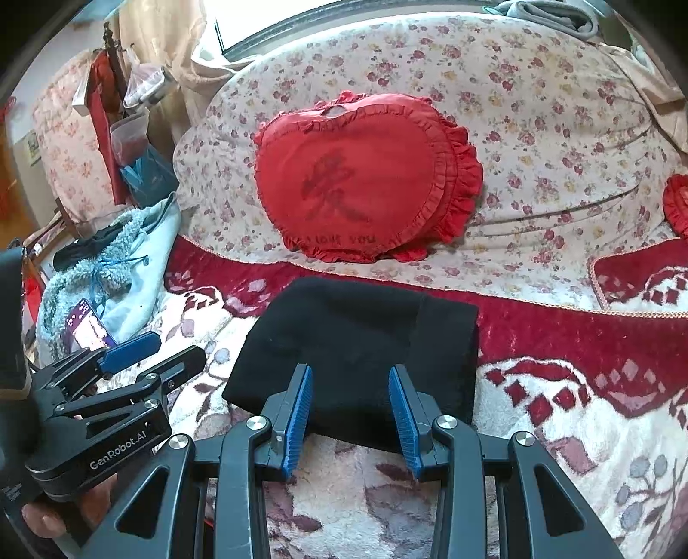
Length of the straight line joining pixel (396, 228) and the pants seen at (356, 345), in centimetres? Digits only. 25.8
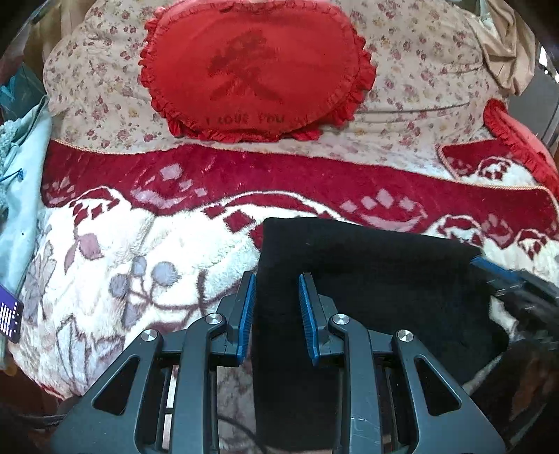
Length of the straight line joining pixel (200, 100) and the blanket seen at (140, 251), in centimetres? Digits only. 25.5
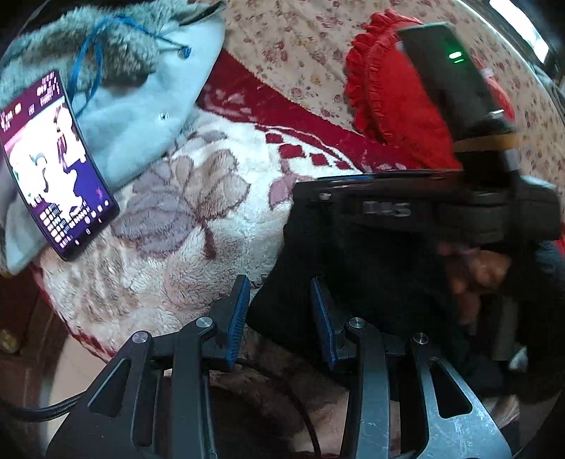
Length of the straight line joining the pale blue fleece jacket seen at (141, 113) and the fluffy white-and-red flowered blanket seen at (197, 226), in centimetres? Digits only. 15.1
